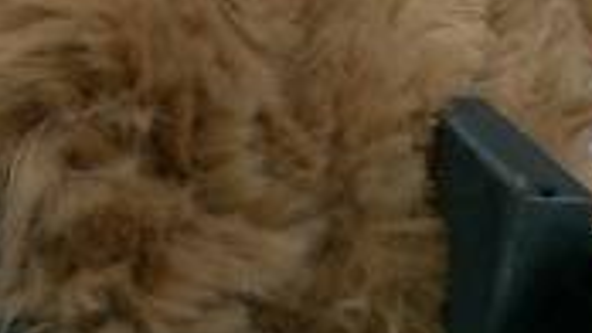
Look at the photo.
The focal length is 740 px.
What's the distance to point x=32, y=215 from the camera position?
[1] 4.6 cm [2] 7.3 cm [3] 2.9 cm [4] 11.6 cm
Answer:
2
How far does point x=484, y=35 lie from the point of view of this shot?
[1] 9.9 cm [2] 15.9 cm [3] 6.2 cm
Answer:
1
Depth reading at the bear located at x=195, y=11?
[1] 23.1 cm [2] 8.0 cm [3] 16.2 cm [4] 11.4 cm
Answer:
2
